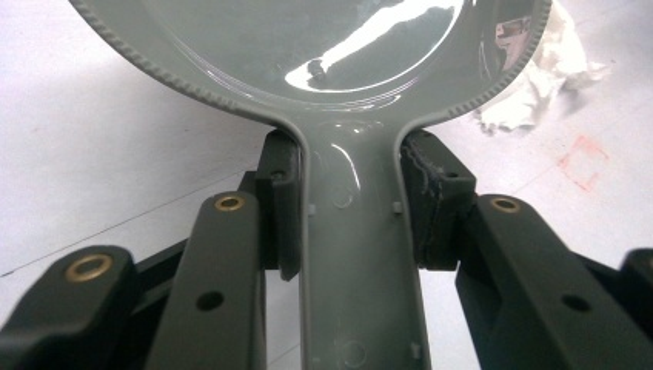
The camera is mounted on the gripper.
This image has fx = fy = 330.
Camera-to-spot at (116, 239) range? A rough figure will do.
roughly 15 cm
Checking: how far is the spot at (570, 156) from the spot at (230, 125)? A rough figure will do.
roughly 23 cm
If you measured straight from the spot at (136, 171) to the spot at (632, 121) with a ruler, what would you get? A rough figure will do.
roughly 35 cm
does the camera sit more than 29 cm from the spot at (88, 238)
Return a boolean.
false
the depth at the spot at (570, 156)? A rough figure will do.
roughly 23 cm
